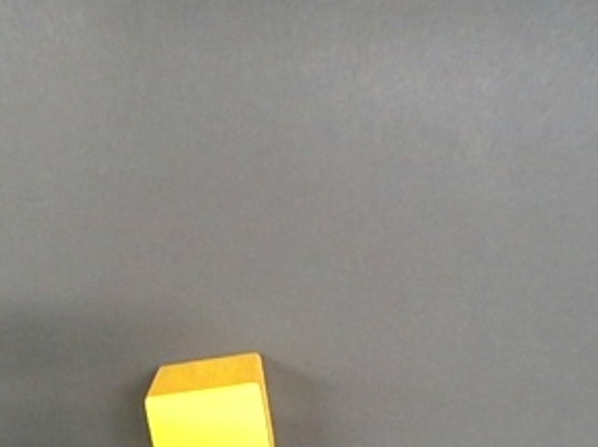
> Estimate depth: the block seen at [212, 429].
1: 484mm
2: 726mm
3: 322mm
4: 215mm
3
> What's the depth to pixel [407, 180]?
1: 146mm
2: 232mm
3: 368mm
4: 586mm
3
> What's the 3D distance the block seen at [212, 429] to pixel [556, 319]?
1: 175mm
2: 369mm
1
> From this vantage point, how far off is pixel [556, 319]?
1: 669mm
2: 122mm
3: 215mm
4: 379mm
4
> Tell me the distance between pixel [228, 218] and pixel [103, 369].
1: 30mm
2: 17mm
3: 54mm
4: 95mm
4
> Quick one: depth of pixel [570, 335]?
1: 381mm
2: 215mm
1
